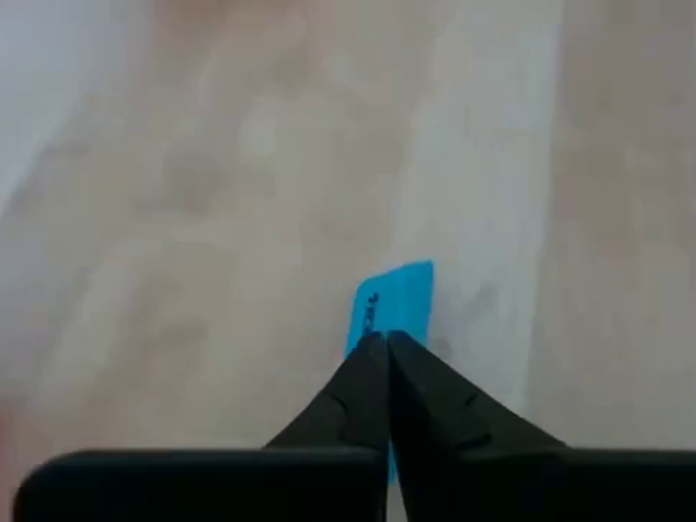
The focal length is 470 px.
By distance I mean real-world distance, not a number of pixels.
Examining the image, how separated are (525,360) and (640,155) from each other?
8.1 cm

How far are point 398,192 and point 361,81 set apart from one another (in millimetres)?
53

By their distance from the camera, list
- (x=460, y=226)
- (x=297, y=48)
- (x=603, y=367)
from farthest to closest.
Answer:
(x=297, y=48)
(x=460, y=226)
(x=603, y=367)

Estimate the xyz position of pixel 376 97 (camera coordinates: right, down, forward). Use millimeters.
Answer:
(10, -60, 175)

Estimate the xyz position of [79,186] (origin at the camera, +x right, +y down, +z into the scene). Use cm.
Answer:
(-9.9, -2.7, 16.9)

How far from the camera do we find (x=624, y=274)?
13.6 centimetres

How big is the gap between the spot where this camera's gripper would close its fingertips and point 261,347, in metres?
0.042

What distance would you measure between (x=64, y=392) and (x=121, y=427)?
22 millimetres

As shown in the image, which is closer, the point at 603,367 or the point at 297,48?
the point at 603,367

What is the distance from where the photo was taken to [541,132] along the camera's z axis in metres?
0.162

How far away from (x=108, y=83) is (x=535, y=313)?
7.35 inches

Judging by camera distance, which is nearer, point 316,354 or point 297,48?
point 316,354

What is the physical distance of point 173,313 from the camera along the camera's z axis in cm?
14.3

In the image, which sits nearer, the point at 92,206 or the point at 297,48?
the point at 92,206

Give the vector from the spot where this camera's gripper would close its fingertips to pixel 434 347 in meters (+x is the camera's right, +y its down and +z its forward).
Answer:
(0.016, 0.004, 0.022)

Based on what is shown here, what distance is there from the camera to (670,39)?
17.5cm

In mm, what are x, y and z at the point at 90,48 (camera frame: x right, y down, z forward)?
(-114, -94, 204)

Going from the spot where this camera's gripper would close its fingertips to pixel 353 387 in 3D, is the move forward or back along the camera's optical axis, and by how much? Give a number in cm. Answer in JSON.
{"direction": "back", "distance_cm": 3.3}

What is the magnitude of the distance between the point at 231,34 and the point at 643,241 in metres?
0.175

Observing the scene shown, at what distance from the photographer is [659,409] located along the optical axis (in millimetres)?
120

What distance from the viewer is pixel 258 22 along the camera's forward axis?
201mm

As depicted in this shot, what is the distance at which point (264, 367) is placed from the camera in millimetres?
133

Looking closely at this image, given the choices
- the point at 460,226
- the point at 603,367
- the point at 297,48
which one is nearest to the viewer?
the point at 603,367

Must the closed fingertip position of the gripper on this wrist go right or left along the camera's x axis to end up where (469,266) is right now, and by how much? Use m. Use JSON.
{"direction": "right", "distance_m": 0.029}

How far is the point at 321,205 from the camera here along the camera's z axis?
0.156 m

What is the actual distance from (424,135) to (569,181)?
50 mm

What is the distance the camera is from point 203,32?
0.201 m
